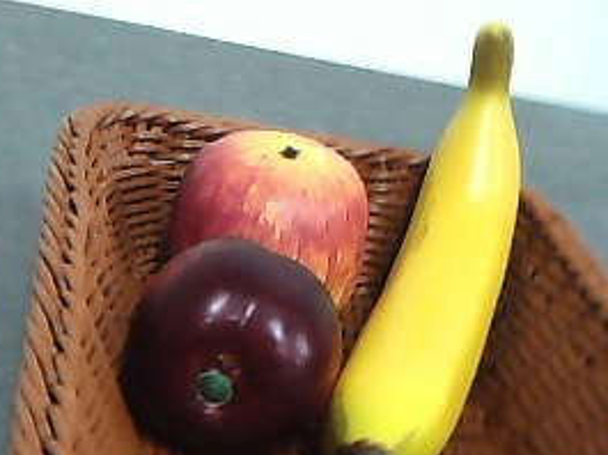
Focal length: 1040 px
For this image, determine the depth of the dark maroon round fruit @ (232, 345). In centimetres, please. 28.8
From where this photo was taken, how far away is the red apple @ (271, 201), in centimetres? 34.4
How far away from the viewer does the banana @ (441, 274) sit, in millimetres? 361
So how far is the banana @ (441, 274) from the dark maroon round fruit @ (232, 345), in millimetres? 100
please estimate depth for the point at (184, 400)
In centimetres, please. 29.3
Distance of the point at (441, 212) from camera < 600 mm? yes
